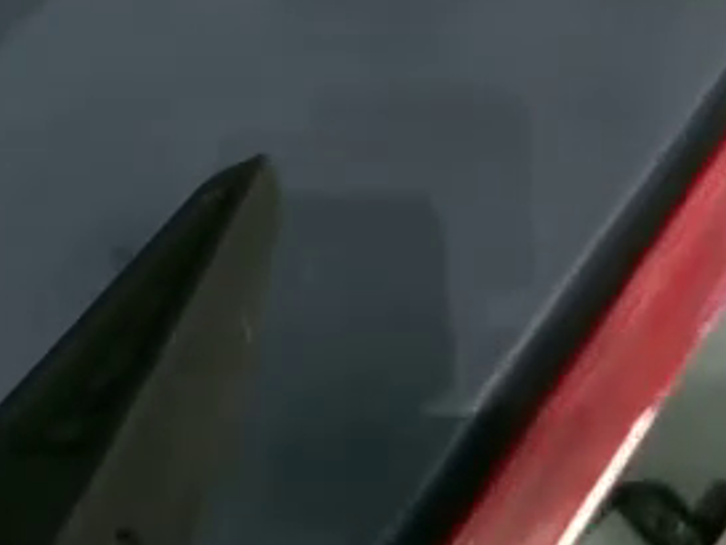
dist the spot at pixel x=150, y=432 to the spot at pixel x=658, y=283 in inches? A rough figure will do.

approximately 5 inches

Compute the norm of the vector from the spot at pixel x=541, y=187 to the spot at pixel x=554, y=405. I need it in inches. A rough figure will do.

approximately 2 inches

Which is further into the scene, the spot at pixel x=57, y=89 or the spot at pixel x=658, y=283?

the spot at pixel x=57, y=89

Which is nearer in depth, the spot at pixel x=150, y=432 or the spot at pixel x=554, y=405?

the spot at pixel x=150, y=432

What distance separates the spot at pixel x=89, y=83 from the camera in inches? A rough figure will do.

approximately 8 inches

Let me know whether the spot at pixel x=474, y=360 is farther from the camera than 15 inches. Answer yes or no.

no

